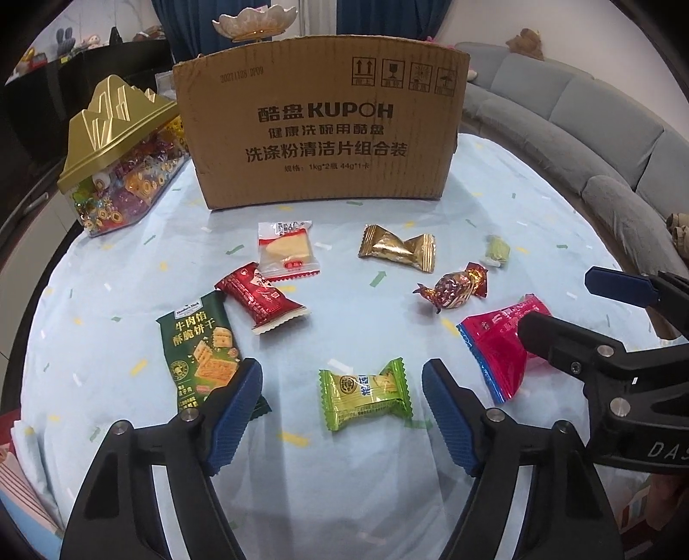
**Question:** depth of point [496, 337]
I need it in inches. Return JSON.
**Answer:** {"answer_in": 5.2}

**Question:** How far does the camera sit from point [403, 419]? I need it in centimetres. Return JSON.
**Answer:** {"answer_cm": 12.2}

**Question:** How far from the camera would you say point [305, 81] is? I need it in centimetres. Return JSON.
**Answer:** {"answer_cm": 14.5}

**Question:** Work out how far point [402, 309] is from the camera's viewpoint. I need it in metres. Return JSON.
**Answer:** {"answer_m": 0.164}

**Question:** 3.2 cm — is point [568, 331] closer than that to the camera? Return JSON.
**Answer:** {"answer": false}

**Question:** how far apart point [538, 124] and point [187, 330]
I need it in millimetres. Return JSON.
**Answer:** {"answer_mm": 1209}

